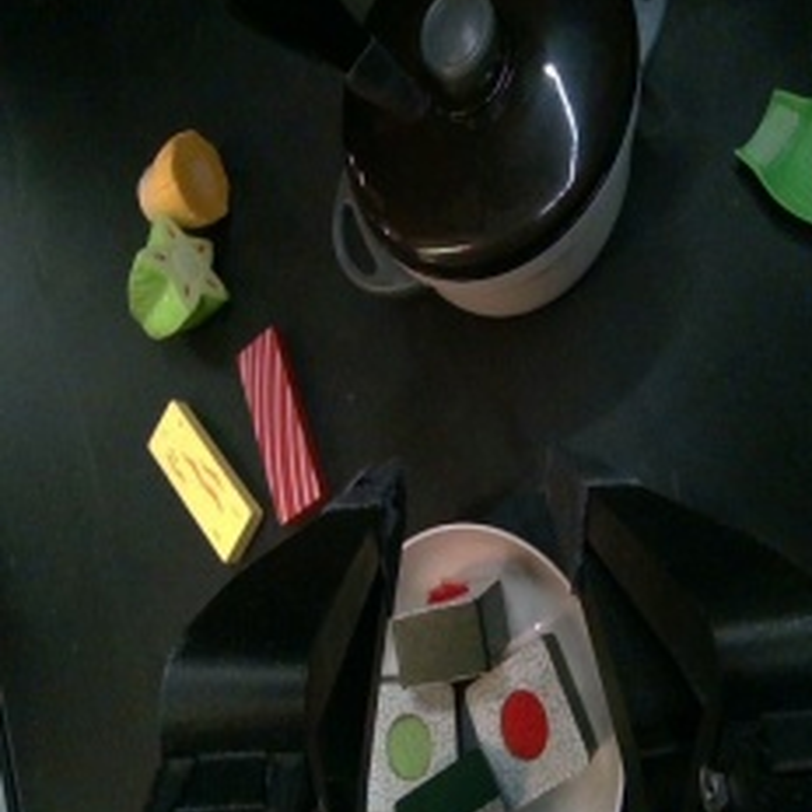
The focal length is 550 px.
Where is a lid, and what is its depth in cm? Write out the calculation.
Pixel: (530, 75)
Opposite edges: (344, 122), (628, 122)
Size in pixels = 628 - 344 = 284 px
Real size ≈ 11.9 cm
Distance from the camera = focal length * real size / size in pixels = 550 * 11.9 / 284 = 23.0 cm
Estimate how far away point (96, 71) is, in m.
0.473
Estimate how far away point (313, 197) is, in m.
0.368
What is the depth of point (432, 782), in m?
0.254
